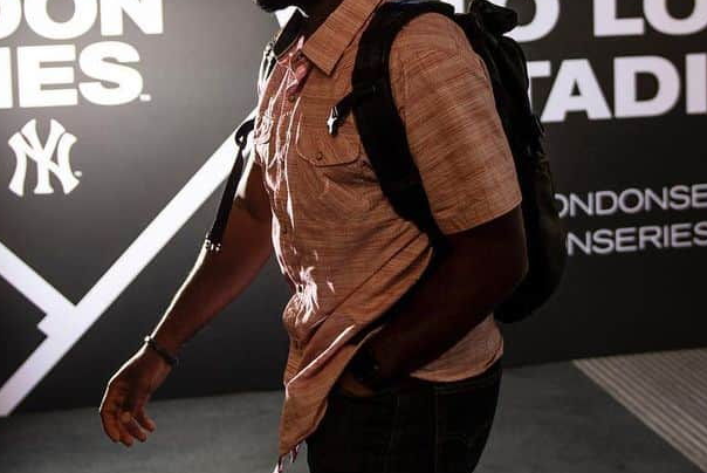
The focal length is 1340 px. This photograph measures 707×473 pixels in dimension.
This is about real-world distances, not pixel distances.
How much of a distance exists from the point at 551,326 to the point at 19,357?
191 cm

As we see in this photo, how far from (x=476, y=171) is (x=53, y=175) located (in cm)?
315

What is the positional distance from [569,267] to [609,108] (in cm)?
61

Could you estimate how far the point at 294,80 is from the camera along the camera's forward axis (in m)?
1.78

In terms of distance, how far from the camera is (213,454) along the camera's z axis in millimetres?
4168

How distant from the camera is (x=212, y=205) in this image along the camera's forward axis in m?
4.65

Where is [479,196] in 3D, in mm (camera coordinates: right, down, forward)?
(153, -49, 1632)

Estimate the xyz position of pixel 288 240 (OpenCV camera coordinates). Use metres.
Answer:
(-0.09, 0.01, 1.83)

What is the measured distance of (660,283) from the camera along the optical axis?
16.6 feet

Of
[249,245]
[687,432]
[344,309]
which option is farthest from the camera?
[687,432]

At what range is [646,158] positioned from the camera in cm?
495

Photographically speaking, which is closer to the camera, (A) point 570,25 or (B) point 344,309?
(B) point 344,309

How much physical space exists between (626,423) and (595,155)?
108 centimetres

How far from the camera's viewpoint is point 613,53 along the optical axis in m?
4.86

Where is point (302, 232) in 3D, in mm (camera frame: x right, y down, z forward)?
(-67, -6, 1763)

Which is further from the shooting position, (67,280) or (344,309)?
(67,280)

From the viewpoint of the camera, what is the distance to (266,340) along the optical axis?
4.78m

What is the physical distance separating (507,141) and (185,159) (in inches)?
119

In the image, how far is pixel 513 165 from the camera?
1.67 meters

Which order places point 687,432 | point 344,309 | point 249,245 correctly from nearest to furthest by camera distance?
point 344,309 → point 249,245 → point 687,432

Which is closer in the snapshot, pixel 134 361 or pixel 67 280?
pixel 134 361

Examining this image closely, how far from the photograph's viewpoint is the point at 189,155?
4623mm

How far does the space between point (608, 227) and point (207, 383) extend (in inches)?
61.8
